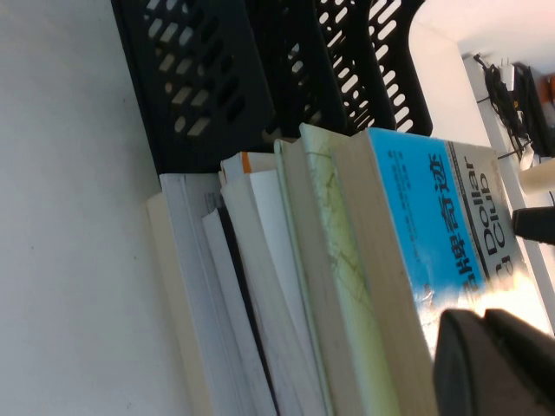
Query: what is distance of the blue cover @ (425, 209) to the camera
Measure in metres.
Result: The camera is 0.311 m from the blue cover @ (425, 209).
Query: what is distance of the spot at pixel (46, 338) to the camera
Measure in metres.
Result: The camera is 0.275 m from the spot at pixel (46, 338).
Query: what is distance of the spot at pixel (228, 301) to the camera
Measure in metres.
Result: The camera is 0.308 m from the spot at pixel (228, 301).
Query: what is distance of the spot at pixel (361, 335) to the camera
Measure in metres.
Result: The camera is 0.260 m from the spot at pixel (361, 335).
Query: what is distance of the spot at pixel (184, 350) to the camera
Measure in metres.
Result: The camera is 0.335 m from the spot at pixel (184, 350).
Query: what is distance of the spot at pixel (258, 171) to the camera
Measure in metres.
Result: The camera is 0.287 m from the spot at pixel (258, 171).
